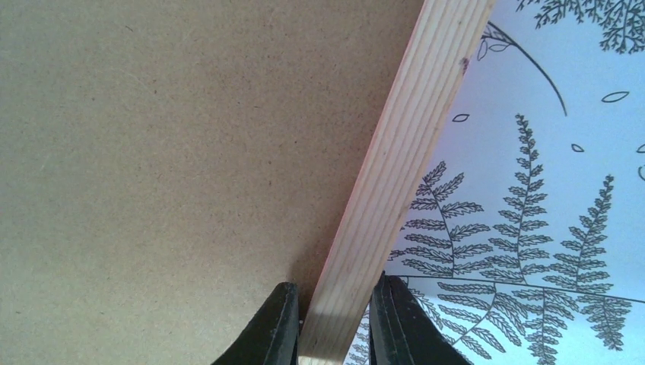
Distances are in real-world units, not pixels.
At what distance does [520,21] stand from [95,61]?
0.122 metres

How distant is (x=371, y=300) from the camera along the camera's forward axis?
8.5cm

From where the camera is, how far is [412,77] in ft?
0.254

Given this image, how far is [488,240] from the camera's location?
3.73 inches

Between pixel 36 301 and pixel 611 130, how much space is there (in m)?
0.191

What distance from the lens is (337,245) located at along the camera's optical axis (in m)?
0.086

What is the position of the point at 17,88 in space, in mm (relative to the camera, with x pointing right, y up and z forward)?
(-98, 31, 104)

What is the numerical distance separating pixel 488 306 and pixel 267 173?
3.05 inches

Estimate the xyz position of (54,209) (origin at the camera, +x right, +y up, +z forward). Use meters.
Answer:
(-0.091, -0.008, 0.110)

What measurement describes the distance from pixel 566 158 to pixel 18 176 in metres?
0.171

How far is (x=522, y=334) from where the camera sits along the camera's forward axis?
0.317 ft

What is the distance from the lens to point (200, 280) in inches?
4.16

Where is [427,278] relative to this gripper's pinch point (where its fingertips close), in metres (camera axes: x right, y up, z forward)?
(0.030, 0.005, 0.005)

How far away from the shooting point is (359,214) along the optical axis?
0.084m

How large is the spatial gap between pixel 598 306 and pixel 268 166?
102mm

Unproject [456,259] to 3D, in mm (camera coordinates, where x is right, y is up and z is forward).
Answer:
(40, -22, 97)

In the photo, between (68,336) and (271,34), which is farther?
(68,336)

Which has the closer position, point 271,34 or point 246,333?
point 246,333

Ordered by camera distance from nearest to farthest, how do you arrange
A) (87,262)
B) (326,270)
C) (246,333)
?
1. (246,333)
2. (326,270)
3. (87,262)

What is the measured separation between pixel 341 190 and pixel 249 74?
0.042m

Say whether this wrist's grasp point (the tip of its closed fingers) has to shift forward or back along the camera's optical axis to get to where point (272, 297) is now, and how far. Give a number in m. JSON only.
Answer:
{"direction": "back", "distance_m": 0.017}

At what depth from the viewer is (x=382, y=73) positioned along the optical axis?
8.9 centimetres

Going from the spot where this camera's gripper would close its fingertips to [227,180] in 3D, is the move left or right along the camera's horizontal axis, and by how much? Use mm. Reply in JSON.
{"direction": "left", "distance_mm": 31}

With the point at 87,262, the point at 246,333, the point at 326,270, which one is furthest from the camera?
the point at 87,262

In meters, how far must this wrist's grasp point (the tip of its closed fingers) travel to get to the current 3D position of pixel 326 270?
0.014

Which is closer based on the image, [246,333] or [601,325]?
[246,333]

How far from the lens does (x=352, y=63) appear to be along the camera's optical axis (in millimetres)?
89
